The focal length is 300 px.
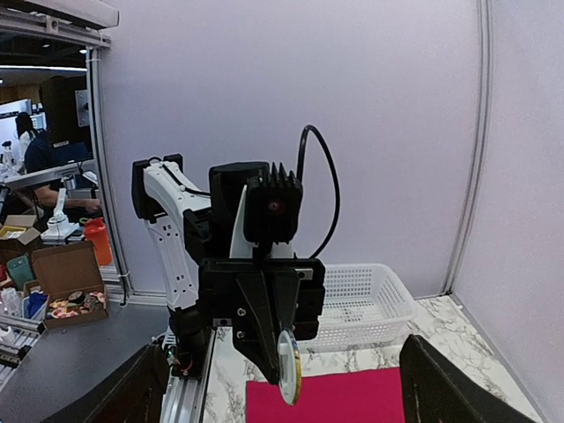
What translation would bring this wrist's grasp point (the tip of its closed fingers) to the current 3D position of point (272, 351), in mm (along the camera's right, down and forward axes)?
(-2, 32, 73)

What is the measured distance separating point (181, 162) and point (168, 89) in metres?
0.26

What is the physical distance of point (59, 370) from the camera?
52.4 cm

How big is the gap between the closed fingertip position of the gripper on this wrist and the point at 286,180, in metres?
0.12

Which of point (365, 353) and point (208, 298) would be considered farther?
point (365, 353)

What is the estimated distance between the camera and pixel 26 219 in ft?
7.26

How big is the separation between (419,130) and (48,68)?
552.3 cm

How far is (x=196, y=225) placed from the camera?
0.35 m

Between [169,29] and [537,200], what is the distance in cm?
94.5

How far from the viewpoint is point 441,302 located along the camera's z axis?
2.608 feet

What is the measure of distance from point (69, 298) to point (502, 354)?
1.23 m

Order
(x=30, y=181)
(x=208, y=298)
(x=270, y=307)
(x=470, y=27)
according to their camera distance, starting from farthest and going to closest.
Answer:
(x=30, y=181), (x=470, y=27), (x=208, y=298), (x=270, y=307)

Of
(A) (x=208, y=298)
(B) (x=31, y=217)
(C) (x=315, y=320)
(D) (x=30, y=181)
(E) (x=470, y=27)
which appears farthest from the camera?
(B) (x=31, y=217)

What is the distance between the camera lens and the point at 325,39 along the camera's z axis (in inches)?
24.78

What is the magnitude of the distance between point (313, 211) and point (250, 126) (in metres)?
0.27

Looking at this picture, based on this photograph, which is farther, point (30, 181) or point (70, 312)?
point (30, 181)

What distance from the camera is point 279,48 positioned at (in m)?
0.64

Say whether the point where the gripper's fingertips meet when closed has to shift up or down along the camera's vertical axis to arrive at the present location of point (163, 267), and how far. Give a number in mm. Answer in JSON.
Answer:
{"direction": "down", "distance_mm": 63}

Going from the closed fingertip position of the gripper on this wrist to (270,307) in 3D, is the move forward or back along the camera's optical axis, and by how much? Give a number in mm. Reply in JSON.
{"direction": "forward", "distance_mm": 103}

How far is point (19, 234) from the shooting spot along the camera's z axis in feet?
6.59

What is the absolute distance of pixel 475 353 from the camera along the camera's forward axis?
588 millimetres

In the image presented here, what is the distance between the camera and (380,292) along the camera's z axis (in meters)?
0.82

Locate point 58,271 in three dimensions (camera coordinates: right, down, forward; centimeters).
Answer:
(-64.8, 18.7, 74.0)

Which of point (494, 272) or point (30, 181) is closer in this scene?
point (494, 272)

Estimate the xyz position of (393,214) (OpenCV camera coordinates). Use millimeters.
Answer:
(330, 14, 802)

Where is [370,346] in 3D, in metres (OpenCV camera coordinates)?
(0.232, 0.332, 0.660)

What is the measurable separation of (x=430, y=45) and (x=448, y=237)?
1.855 ft
